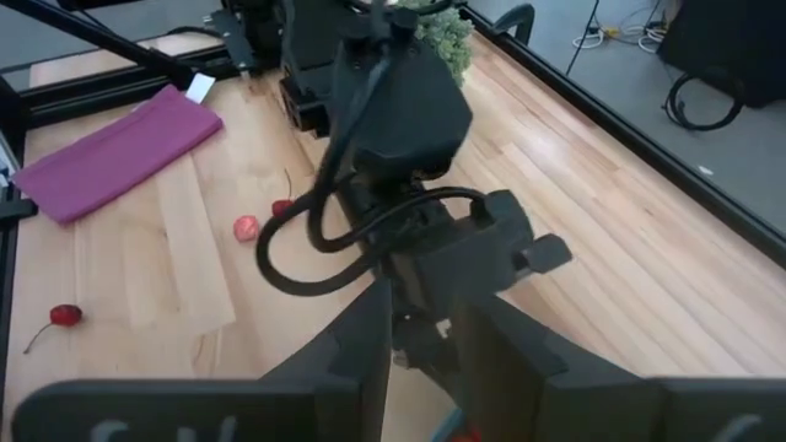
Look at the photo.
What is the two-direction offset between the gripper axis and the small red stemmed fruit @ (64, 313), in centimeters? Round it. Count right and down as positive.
[-31, 15]
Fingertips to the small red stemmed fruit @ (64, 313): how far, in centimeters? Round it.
41
